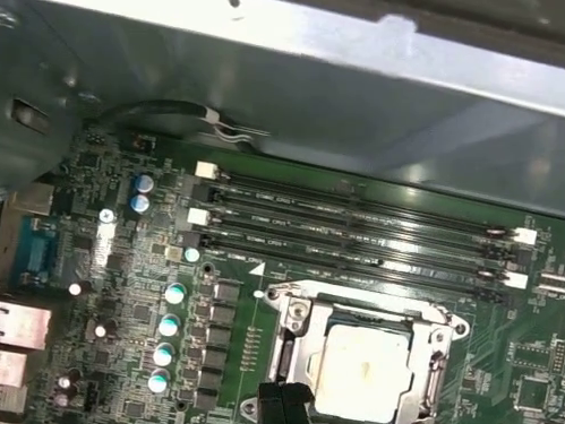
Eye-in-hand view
Give an estimate of the distance between the grey cpu cover at column 434, row 328 and the spot at column 417, row 214. Roughly is fine.
6 cm
What is the distance between the camera and the grey cpu cover at column 434, row 328? Roughly is fine.
22 cm
Find the depth of the spot at column 377, row 292. Roughly is fine.
22 cm
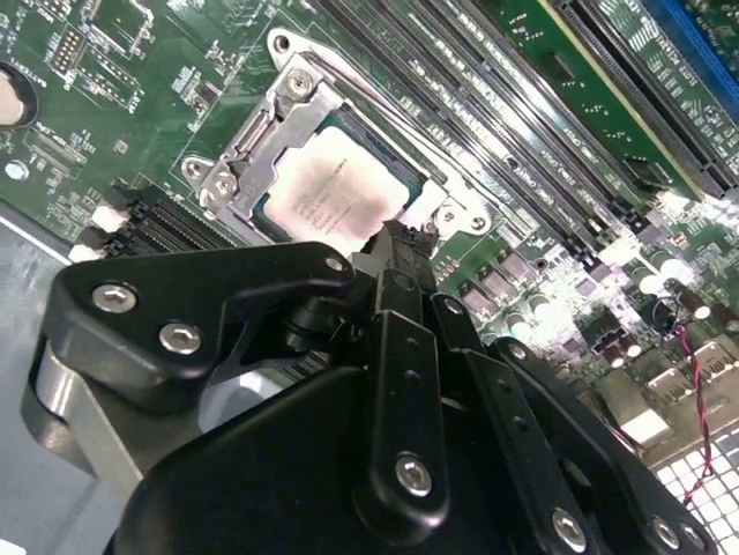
Give an estimate of the distance between the cpu cover at column 248, row 152 and the spot at column 729, row 89. Roughly is fine.
16 cm
What is the distance between the camera and the cpu cover at column 248, row 152? Roughly is fine.
16 cm
Find the depth of the spot at column 729, row 89. Roughly is fine.
14 cm
